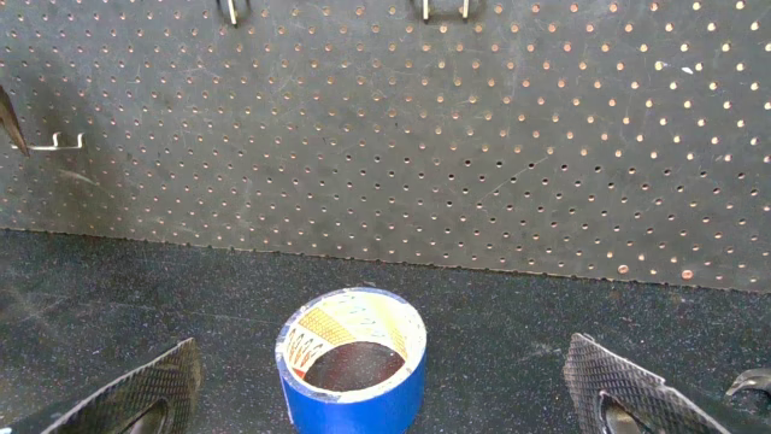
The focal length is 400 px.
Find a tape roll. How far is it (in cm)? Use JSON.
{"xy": [359, 320], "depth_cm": 27.6}
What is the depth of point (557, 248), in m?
0.348
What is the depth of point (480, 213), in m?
0.348
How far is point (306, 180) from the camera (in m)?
0.365
